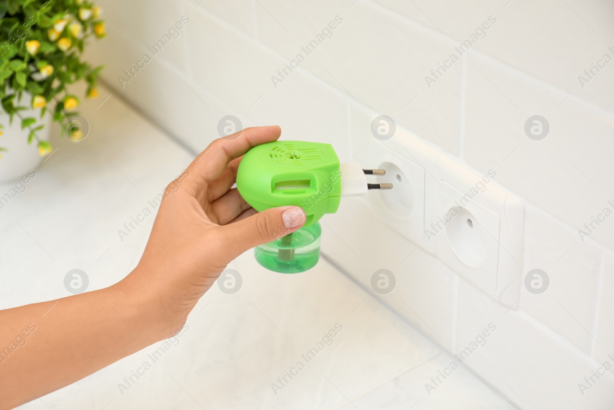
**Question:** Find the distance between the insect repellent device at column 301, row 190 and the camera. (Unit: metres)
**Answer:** Looking through the camera, the insect repellent device at column 301, row 190 is about 0.56m away.

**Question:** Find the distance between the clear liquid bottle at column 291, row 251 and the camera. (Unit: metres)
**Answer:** Looking through the camera, the clear liquid bottle at column 291, row 251 is about 0.63m away.

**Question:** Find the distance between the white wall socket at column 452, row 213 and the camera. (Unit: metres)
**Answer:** Looking through the camera, the white wall socket at column 452, row 213 is about 0.59m away.

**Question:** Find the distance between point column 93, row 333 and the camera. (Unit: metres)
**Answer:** Looking through the camera, point column 93, row 333 is about 0.58m away.

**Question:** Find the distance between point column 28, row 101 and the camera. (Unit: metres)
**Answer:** Looking through the camera, point column 28, row 101 is about 0.76m away.

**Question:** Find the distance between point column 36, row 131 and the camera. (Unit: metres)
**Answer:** Looking through the camera, point column 36, row 131 is about 0.79m away.

